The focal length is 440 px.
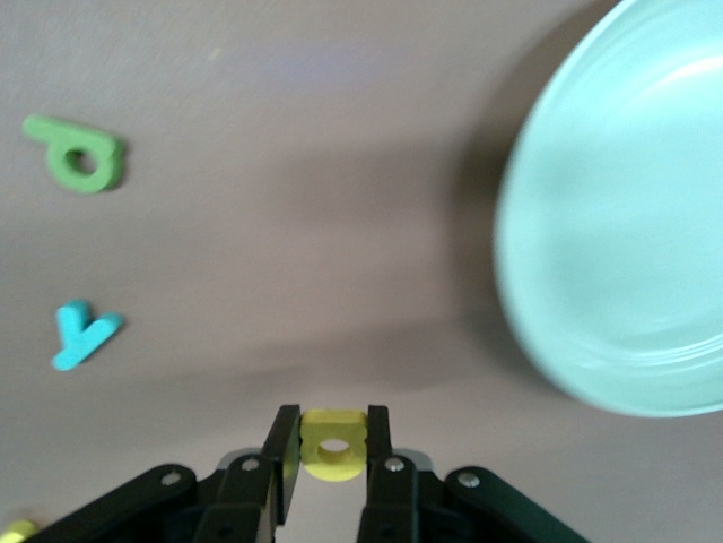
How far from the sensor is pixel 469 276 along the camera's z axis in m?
0.205

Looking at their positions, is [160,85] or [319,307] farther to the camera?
[319,307]

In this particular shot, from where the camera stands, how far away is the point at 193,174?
0.180 metres

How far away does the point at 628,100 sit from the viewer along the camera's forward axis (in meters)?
0.179

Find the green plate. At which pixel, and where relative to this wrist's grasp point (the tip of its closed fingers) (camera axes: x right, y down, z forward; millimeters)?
(621,227), offset (128, -80, 34)

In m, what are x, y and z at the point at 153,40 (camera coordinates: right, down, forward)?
(-0.079, -0.088, 0.163)

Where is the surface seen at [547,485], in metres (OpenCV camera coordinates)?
(0.107, 0.125, 0.255)

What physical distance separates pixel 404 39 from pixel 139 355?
0.598 feet

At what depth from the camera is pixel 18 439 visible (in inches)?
8.49

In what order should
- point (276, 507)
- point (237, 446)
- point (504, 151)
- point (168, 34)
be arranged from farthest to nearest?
point (237, 446), point (504, 151), point (168, 34), point (276, 507)

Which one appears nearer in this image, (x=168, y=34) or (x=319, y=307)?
(x=168, y=34)

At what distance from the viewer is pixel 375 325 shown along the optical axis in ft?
0.689

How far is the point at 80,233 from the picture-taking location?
184mm

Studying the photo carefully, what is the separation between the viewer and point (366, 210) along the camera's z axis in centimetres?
19.1

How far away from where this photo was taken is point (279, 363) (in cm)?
21.3

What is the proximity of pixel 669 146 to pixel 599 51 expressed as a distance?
0.058 metres

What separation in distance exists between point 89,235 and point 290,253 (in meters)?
0.085
